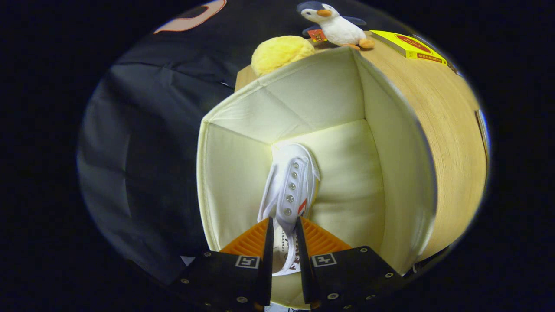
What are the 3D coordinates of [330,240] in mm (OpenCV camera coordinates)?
(38, 71, 91)

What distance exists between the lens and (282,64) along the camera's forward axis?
0.763 ft

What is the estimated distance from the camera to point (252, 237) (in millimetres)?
102

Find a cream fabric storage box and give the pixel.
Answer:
(390, 173)

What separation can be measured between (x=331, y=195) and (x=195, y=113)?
77.8cm

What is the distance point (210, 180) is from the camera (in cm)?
14.3

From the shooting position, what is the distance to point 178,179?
59.5cm

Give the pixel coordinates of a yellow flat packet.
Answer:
(409, 45)

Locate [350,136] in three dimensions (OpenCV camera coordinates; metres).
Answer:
(0.106, -0.044, 0.198)

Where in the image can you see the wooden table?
(451, 130)

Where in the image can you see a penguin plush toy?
[336, 26]

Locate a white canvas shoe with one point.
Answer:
[291,186]

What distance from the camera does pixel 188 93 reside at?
0.550 metres

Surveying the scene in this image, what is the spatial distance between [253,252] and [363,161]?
0.191 meters

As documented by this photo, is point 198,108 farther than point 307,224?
Yes

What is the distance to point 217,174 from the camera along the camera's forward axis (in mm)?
151

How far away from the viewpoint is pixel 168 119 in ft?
1.763

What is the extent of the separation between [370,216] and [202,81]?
91.1 centimetres

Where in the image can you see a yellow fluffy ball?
(279,53)

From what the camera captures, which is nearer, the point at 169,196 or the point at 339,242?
the point at 339,242

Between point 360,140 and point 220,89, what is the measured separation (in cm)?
78.9

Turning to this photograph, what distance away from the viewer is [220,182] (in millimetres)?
153

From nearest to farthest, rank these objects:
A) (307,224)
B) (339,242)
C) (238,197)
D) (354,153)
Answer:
(339,242), (307,224), (238,197), (354,153)
